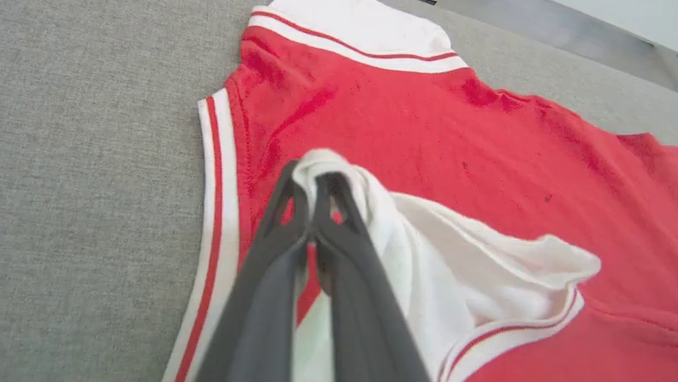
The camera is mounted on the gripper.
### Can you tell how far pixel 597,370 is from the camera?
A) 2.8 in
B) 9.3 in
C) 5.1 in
B) 9.3 in

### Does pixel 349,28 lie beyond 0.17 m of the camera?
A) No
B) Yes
B) Yes

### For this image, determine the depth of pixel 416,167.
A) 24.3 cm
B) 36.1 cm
A) 24.3 cm

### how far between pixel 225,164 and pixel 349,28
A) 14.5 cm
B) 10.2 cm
A) 14.5 cm

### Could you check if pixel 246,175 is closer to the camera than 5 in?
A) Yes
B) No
B) No

